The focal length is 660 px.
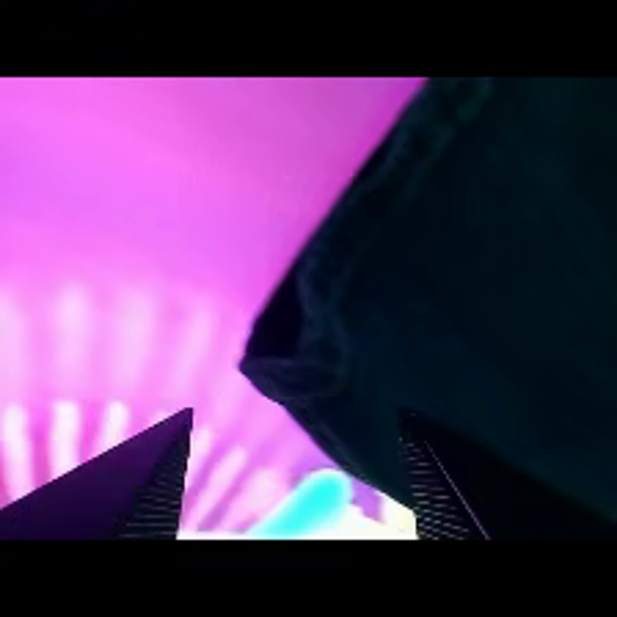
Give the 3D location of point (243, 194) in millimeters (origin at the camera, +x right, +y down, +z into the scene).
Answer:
(-15, -42, 225)

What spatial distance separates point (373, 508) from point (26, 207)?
0.576 ft

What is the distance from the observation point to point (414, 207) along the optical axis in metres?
0.223

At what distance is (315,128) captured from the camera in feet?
0.746

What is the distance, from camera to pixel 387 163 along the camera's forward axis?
21.5cm

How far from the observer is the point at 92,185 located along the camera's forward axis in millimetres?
203

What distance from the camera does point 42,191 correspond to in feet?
0.648

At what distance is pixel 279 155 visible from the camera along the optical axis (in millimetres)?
226

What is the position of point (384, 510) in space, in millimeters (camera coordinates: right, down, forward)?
(40, 80, 275)

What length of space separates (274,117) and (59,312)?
9.5 cm

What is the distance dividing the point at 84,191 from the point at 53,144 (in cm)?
1.6

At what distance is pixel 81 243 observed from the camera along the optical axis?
8.12 inches

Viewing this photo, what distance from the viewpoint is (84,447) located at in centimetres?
22.0

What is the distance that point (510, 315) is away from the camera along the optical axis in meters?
0.246

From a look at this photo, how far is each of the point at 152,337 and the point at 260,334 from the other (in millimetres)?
47

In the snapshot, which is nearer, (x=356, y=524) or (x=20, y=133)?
(x=20, y=133)

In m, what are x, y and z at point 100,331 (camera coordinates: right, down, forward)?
(-0.061, 0.004, 0.215)

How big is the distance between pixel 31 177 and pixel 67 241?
0.84 inches
